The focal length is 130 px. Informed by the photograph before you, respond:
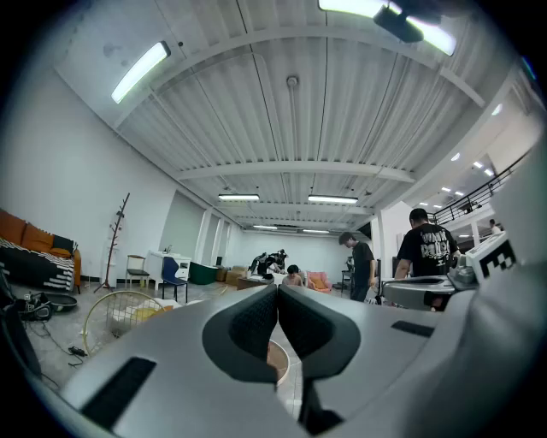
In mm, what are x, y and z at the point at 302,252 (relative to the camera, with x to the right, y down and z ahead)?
(1128, 1313, 5223)

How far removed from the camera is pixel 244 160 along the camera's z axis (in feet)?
7.86

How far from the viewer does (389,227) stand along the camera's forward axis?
2.95 metres

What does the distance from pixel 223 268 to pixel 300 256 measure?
3.06 meters

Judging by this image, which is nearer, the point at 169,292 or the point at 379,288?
the point at 169,292

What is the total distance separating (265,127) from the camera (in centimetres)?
166.5

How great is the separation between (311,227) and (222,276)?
3894 millimetres

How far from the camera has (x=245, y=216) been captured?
17.393 ft

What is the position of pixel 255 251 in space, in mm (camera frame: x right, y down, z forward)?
(-852, 1293, 5466)

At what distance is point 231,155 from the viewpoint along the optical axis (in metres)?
2.29

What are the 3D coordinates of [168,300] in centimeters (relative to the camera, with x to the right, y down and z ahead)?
(-147.3, 109.7, 131.3)

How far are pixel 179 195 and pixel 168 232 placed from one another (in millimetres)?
1121

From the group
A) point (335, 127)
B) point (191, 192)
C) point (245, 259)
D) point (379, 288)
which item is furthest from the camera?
point (245, 259)

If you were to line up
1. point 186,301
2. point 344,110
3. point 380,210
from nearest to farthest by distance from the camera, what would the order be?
point 344,110
point 186,301
point 380,210

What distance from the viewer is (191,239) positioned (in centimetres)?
382.7

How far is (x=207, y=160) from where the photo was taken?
7.572 feet

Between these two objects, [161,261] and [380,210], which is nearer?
[161,261]

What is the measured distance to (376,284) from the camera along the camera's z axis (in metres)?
2.78

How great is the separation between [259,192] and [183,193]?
231.9 cm

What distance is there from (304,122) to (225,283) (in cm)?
488.2

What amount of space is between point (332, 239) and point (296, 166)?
4.09 meters

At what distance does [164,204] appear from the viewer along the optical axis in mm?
2743
